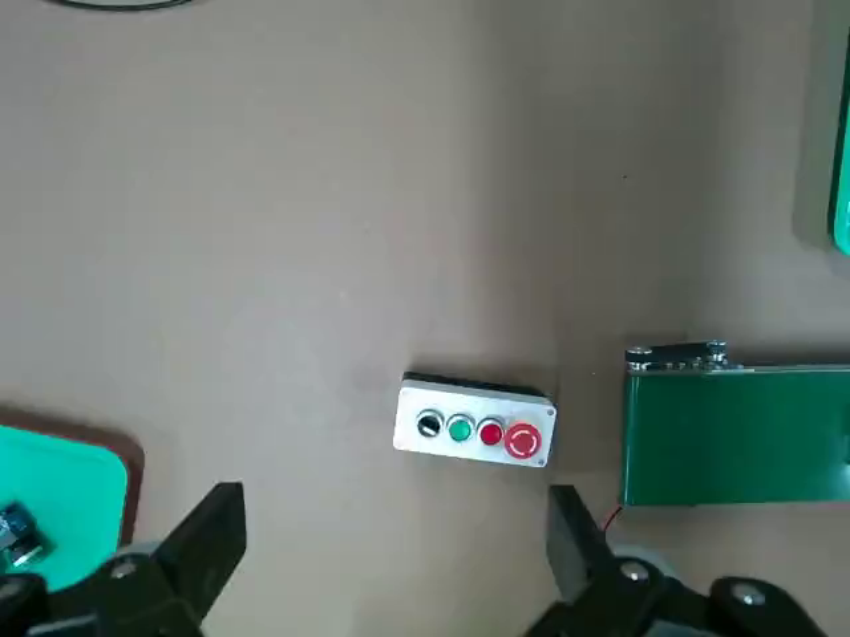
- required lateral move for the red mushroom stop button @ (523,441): Right
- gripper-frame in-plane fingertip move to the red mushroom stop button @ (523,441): Right 10.3 cm; down 11.8 cm
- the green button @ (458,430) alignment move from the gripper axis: Right 3.5 cm; down 10.9 cm
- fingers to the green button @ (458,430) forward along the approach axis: 38.1 cm
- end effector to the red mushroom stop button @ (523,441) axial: 37.4 cm
